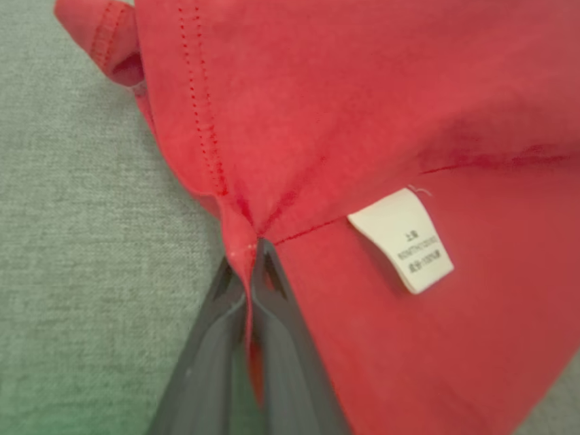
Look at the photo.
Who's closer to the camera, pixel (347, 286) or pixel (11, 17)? Pixel (347, 286).
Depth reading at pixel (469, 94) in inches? 5.3 inches.
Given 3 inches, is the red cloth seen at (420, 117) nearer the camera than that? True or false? False.
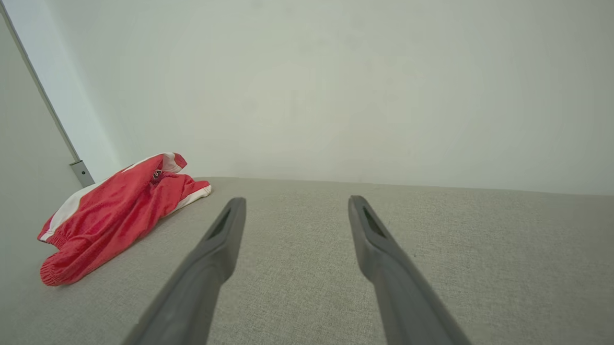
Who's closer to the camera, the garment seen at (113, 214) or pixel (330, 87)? The garment seen at (113, 214).
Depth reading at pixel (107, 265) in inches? 13.4 inches.
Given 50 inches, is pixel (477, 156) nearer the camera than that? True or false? True.
